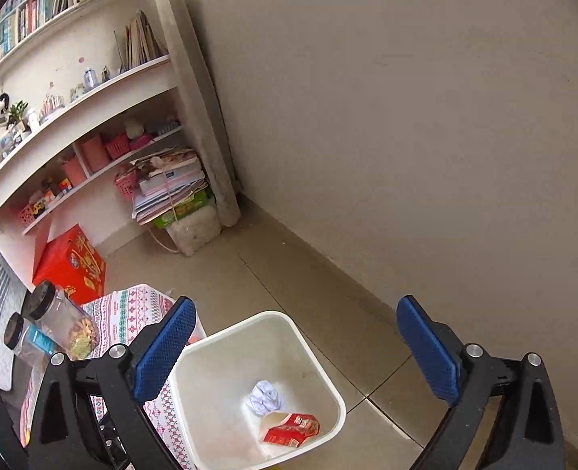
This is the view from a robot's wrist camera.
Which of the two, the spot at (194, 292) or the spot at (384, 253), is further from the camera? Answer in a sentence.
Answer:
I think the spot at (194, 292).
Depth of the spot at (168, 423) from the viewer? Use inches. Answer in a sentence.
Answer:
The spot at (168, 423) sits about 10.1 inches away.
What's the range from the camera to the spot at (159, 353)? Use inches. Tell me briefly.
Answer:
Looks like 2.8 inches.
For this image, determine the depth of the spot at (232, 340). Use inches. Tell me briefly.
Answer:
Approximately 15.1 inches.
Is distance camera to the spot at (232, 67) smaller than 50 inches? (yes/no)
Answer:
yes
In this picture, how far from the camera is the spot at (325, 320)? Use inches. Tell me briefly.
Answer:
Estimated at 25.3 inches.
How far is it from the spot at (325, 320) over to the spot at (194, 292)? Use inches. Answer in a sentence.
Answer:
My estimate is 18.6 inches.
